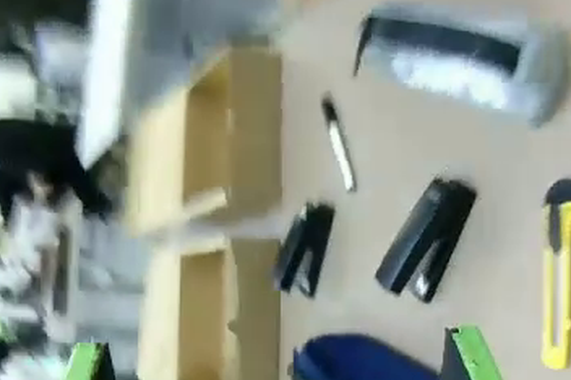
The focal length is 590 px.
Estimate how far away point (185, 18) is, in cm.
407.7
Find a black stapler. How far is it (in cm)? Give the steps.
Position in the image: (424, 244)
Endpoints: (400, 292), (456, 181)
Size in the image = sqrt((456 - 400)^2 + (292 - 181)^2) = 124 px
Actual size ≈ 11.6 cm
Distance from the camera = focal length * actual size / size in the image = 590 * 11.6 / 124 = 55.2 cm
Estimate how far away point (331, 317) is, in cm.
70.6
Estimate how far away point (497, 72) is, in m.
0.43
